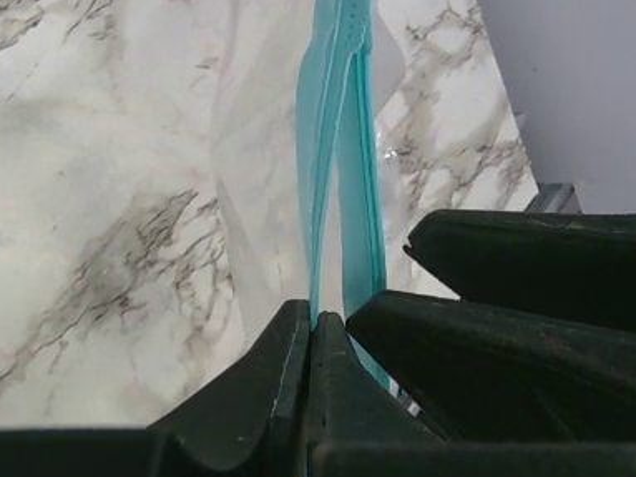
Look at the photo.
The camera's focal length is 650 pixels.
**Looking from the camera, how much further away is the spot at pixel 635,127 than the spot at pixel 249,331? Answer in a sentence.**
Compared with the spot at pixel 249,331, the spot at pixel 635,127 is farther from the lens by 169 mm.

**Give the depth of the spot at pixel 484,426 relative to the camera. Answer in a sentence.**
From the viewpoint of this photo, the spot at pixel 484,426 is 122 mm away.

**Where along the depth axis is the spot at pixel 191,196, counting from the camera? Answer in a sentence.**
From where the picture was taken, the spot at pixel 191,196 is about 340 mm away.

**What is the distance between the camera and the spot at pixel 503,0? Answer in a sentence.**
The distance from the camera to the spot at pixel 503,0 is 522 mm.

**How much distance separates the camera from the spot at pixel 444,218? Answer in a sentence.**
The spot at pixel 444,218 is at a depth of 144 mm.

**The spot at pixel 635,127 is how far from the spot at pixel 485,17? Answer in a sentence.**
The spot at pixel 485,17 and the spot at pixel 635,127 sit about 154 mm from each other.

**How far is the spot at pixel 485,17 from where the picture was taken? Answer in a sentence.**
Measured from the camera, the spot at pixel 485,17 is 541 mm away.

